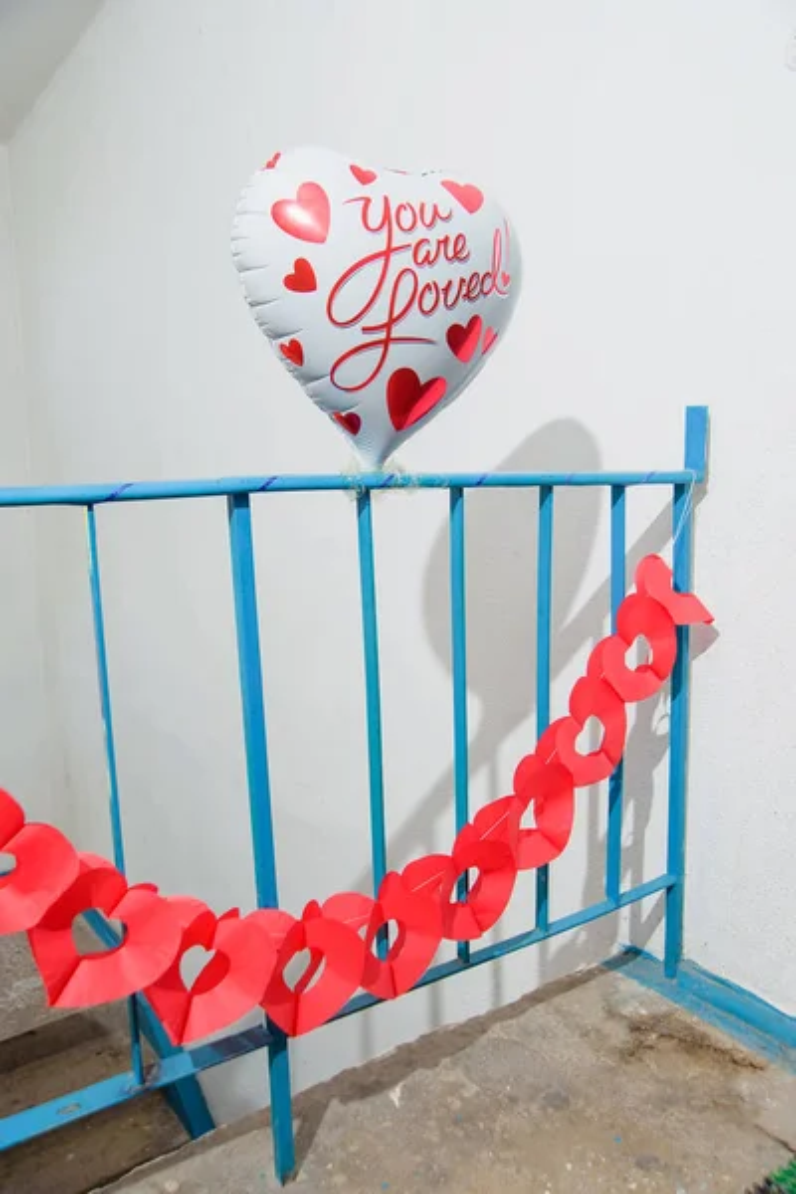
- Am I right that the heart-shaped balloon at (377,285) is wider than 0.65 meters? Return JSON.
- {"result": false}
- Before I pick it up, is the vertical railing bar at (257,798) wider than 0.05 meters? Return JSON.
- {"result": false}
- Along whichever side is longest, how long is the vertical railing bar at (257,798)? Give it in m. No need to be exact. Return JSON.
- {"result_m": 0.9}
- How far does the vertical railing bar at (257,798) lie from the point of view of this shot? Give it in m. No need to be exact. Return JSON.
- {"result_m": 1.5}
